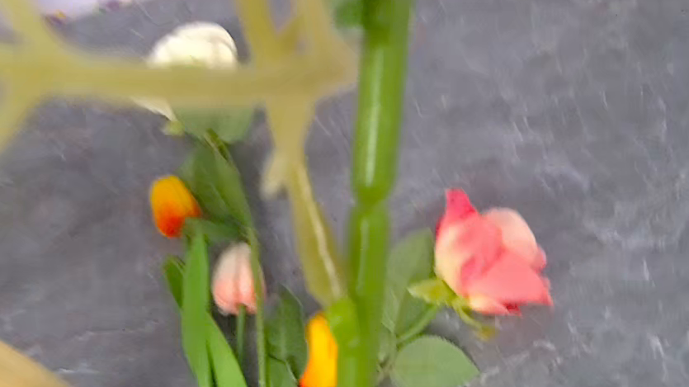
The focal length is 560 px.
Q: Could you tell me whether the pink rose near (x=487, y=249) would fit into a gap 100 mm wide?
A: Yes.
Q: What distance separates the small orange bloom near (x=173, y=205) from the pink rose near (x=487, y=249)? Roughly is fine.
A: ~215 mm.
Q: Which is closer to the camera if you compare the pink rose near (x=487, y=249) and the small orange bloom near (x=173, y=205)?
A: The pink rose.
